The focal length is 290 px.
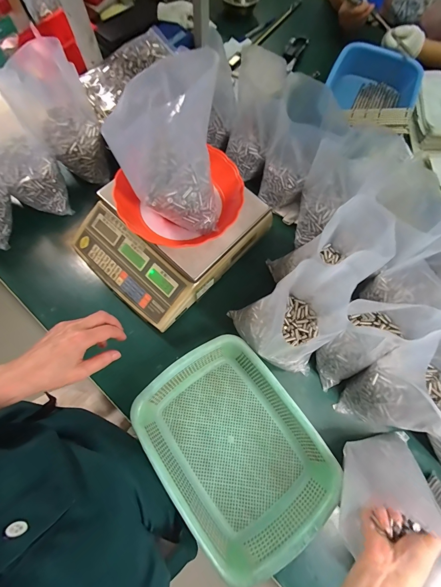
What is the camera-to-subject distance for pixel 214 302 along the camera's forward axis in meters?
0.69

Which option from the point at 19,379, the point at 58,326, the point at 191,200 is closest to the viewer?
the point at 19,379

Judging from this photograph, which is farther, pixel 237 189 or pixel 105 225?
pixel 105 225

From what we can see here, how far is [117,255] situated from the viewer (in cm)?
54.2

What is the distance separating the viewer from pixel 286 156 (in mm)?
550

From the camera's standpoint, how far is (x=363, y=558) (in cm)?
32.7

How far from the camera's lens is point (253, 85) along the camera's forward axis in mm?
561

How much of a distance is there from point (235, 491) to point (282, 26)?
116.7 centimetres

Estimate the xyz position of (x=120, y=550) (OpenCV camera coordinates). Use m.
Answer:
(-0.080, 0.205, 0.232)

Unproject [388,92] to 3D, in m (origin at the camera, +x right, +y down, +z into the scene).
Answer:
(0.435, -0.523, 0.757)

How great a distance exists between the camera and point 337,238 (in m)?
0.56

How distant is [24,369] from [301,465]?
0.44m

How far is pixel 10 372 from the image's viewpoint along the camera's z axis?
0.998 feet

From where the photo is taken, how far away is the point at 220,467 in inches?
19.65

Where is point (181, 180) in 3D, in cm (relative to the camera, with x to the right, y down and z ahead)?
(-5.6, -16.5, 42.7)

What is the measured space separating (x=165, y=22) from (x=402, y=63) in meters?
0.62

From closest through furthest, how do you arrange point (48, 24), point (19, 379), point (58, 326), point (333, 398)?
point (19, 379) → point (58, 326) → point (333, 398) → point (48, 24)

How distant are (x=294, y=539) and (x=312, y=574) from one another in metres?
0.12

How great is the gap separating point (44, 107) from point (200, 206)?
399mm

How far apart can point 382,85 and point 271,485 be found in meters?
0.96

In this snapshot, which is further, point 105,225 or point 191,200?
point 105,225

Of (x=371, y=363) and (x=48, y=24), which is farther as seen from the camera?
(x=48, y=24)

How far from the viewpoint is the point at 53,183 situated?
0.58 meters
